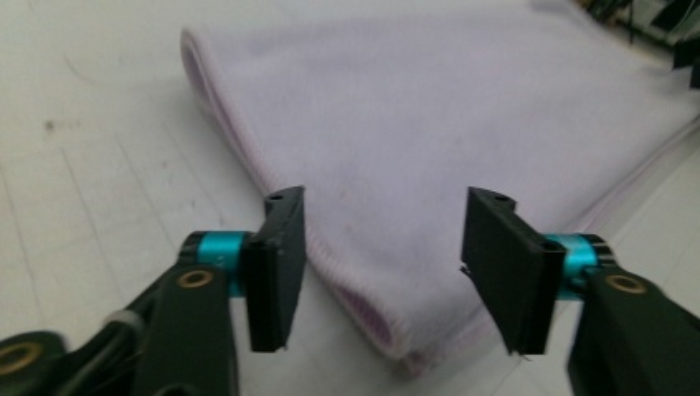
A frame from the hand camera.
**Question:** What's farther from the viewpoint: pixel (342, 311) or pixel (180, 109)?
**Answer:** pixel (180, 109)

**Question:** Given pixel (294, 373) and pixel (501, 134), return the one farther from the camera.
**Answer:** pixel (501, 134)

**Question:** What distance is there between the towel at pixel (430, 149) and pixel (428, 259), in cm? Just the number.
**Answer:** 7.7

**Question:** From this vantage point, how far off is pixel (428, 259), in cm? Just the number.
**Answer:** 13.8

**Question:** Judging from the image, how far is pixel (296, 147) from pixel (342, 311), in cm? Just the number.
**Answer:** 8.0

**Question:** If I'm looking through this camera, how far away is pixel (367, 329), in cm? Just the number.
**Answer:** 11.7

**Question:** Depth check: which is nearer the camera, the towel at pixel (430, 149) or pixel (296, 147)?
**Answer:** pixel (296, 147)

